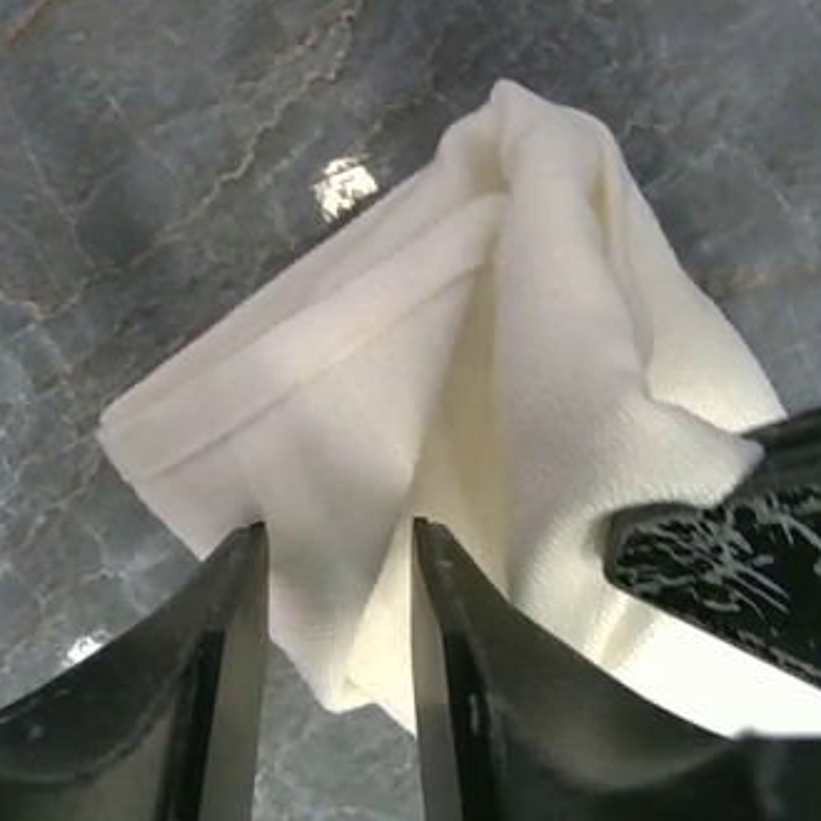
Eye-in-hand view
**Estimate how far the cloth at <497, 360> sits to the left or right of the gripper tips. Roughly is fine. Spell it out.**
Two centimetres right

